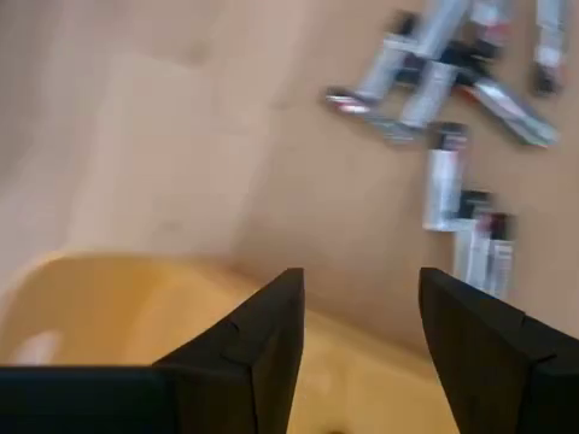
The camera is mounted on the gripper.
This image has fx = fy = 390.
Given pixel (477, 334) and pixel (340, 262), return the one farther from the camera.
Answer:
pixel (340, 262)
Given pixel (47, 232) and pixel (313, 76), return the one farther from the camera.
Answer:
pixel (47, 232)
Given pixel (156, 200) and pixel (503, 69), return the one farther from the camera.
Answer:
pixel (156, 200)
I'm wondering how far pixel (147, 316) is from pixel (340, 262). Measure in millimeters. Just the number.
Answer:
107
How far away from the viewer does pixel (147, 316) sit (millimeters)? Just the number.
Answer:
214
